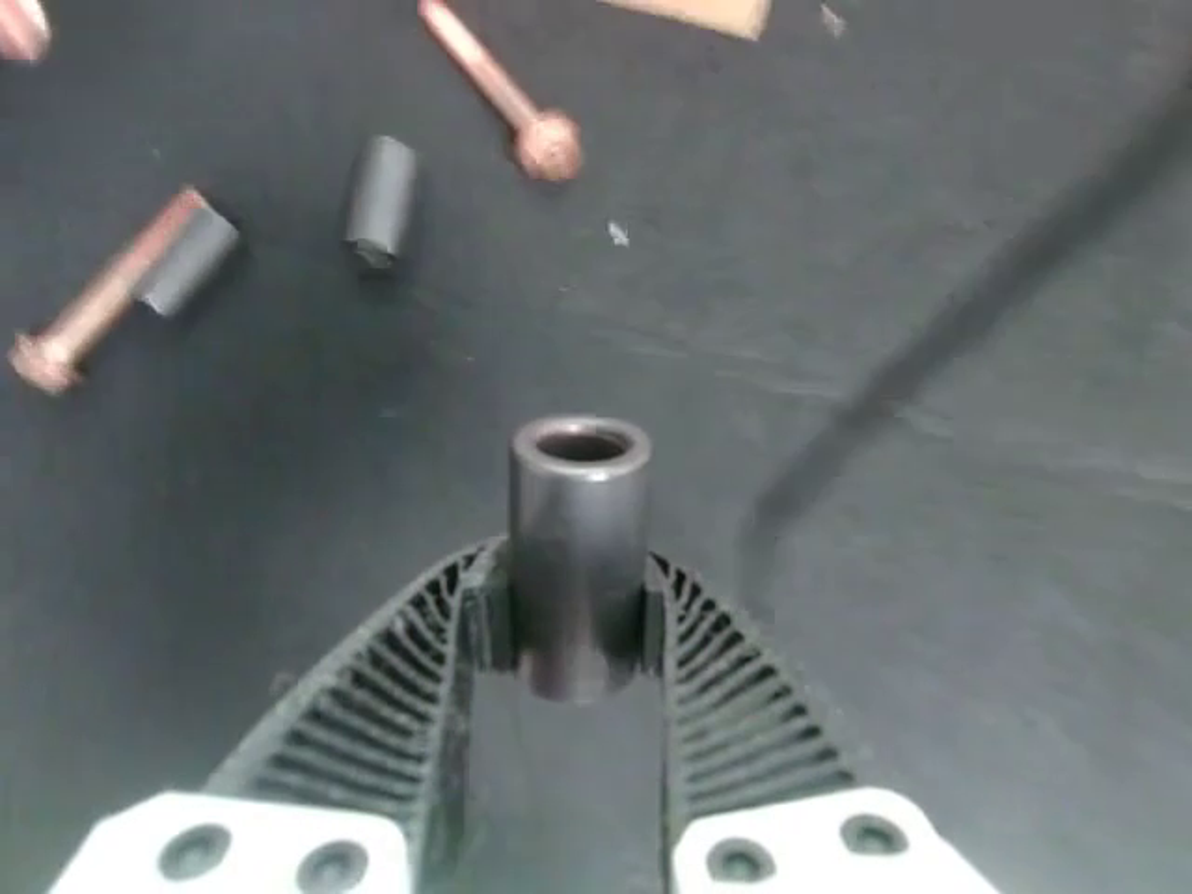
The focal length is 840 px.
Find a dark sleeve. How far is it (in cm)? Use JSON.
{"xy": [582, 492], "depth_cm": 10.8}
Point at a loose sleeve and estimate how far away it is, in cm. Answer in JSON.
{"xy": [382, 203], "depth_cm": 25.8}
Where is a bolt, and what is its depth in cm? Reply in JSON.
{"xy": [500, 90], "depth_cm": 26.9}
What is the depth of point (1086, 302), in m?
0.259
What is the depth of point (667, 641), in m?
0.107
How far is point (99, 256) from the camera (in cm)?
26.9
